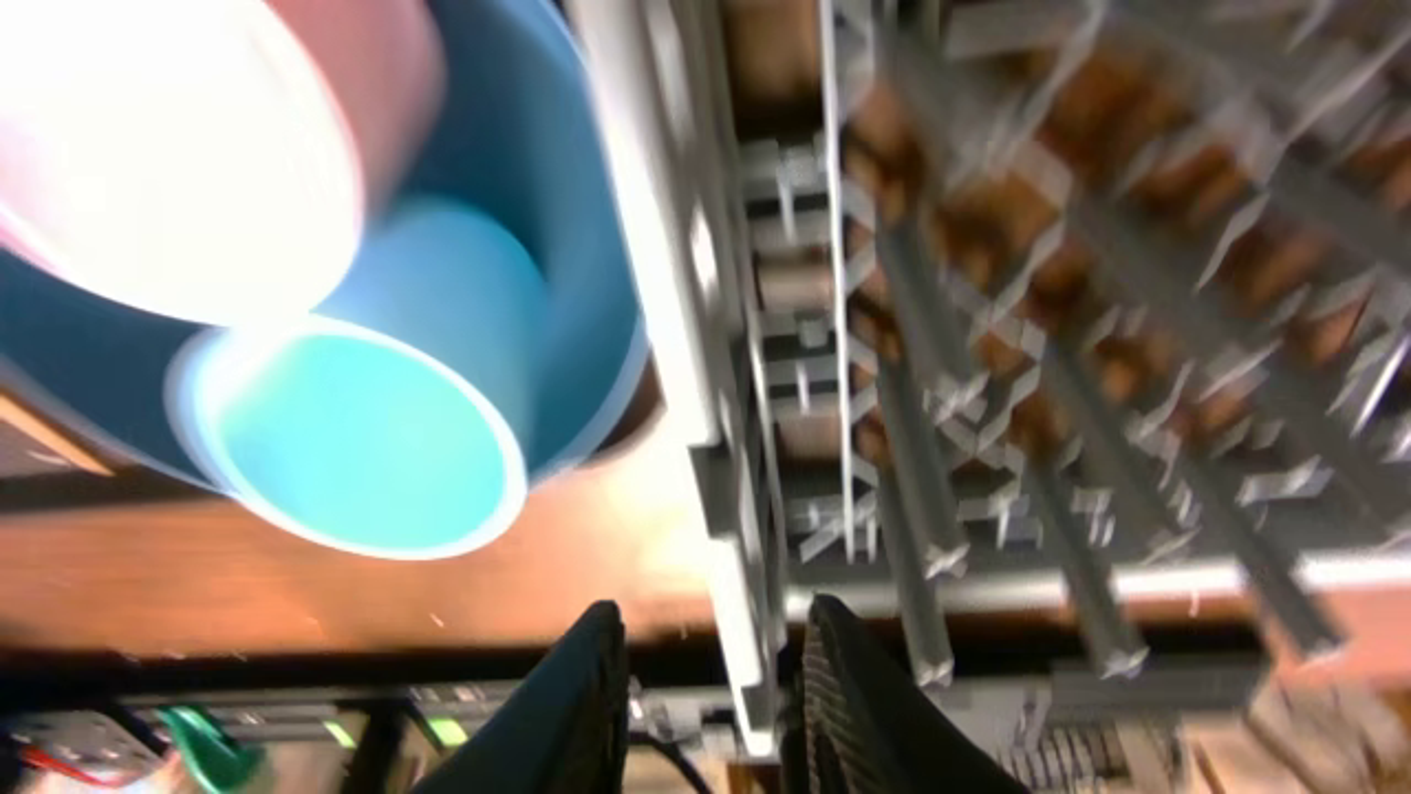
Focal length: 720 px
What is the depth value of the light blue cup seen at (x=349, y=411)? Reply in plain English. In this image, the depth of the light blue cup seen at (x=349, y=411) is roughly 196 millimetres.
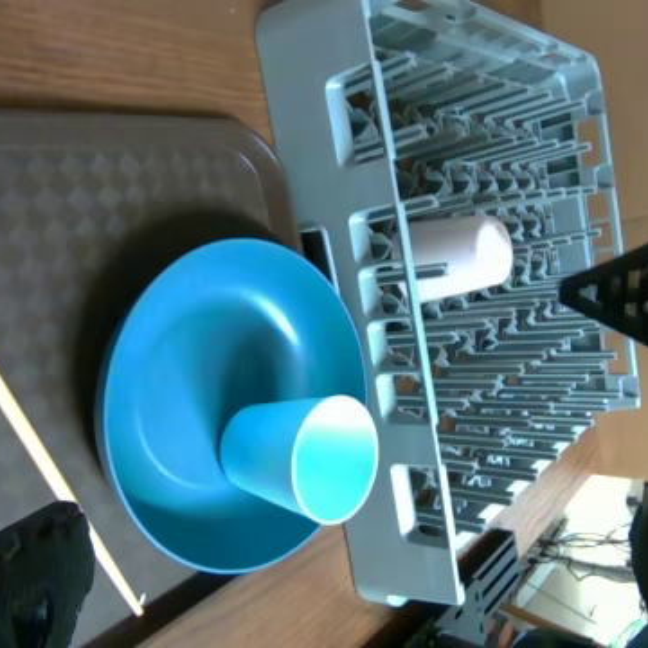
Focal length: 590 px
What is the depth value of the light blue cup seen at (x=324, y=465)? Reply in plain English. In this image, the depth of the light blue cup seen at (x=324, y=465) is roughly 381 millimetres.
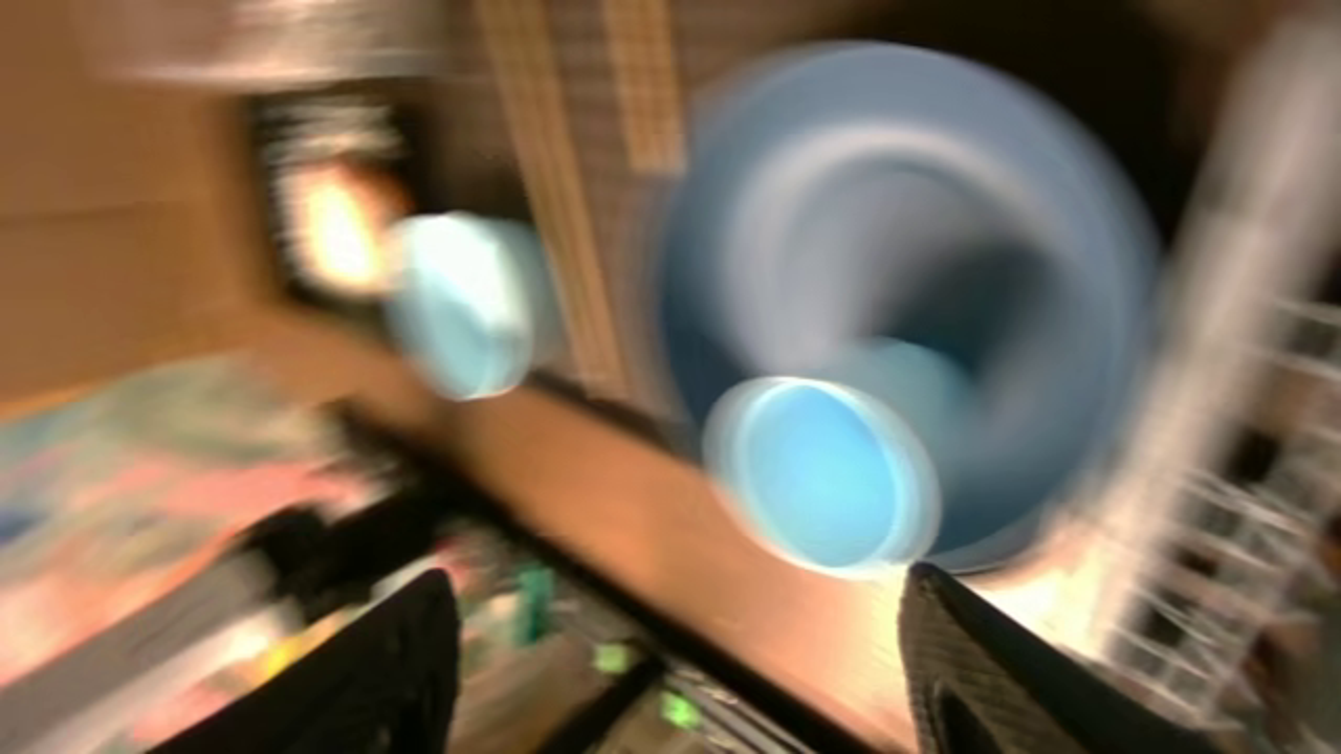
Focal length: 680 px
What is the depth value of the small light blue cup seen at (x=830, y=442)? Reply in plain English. In this image, the depth of the small light blue cup seen at (x=830, y=442) is roughly 261 millimetres.
